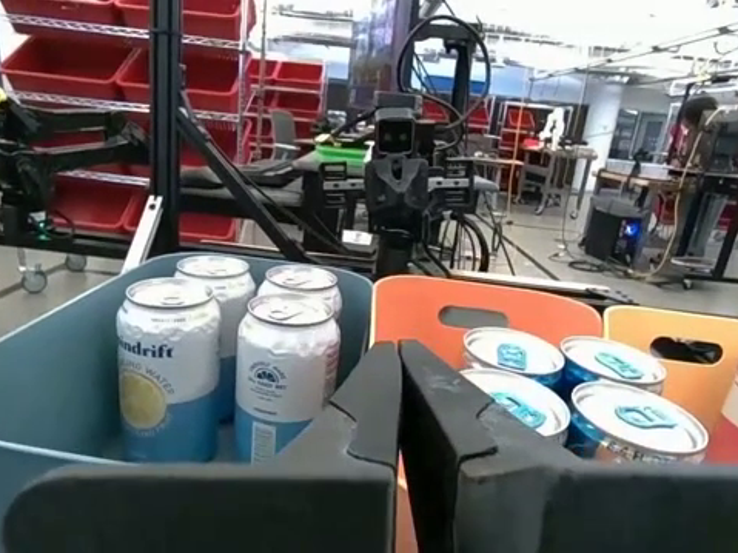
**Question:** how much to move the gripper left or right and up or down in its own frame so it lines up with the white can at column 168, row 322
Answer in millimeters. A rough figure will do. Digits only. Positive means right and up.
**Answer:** [-119, -81]

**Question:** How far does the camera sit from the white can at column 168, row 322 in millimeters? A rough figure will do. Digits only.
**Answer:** 314

